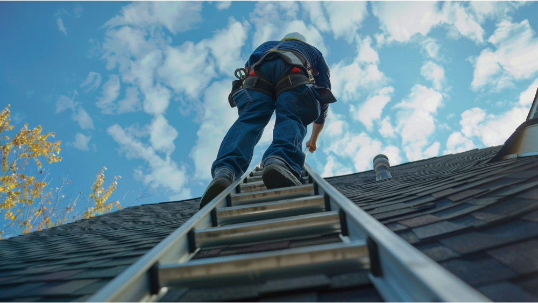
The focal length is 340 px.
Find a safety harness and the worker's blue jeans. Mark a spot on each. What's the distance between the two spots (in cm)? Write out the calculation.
Safety harness: pixel (284, 80), depth ≈ 153.7 cm
Worker's blue jeans: pixel (259, 117), depth ≈ 153.1 cm
Difference in the image plane ≈ 20.2 cm
Depth difference = 153.7 - 153.1 = 0.6 cm
Straight-line distance = √(difference in the image plane² + depth difference²) = √(20.2² + 0.6²) = 20.2 cm
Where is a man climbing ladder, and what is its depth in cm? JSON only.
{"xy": [291, 103], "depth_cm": 149.9}
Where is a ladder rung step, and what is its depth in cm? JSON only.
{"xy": [266, 265], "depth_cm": 68.0}
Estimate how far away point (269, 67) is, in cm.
158.5
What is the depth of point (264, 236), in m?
0.868
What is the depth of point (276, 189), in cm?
121.9
